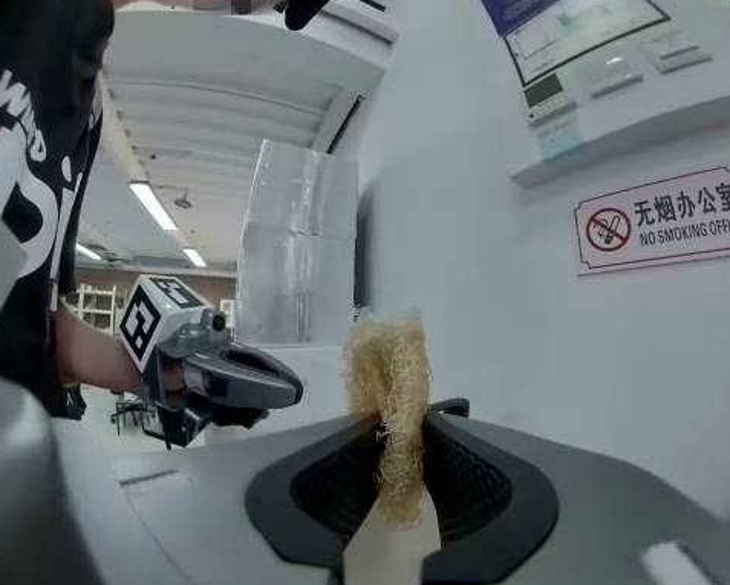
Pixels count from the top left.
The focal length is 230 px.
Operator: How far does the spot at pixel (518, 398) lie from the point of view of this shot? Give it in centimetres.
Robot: Somewhere near 31 centimetres.
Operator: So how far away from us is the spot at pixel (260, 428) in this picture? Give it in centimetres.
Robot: The depth is 54 centimetres.
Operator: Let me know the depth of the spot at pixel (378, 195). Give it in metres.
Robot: Somewhere near 0.86 metres.
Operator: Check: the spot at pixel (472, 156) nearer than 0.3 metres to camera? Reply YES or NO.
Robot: NO.
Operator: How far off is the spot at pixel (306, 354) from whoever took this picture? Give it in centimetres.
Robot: About 64 centimetres from the camera.
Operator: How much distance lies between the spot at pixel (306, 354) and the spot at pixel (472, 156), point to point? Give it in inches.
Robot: approx 26 inches
